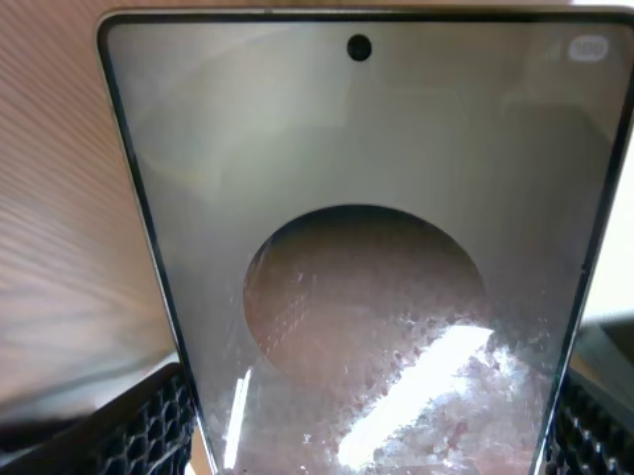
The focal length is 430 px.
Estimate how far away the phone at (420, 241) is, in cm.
7.6
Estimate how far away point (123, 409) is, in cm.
7.3
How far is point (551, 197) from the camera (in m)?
0.071
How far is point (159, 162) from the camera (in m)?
0.072
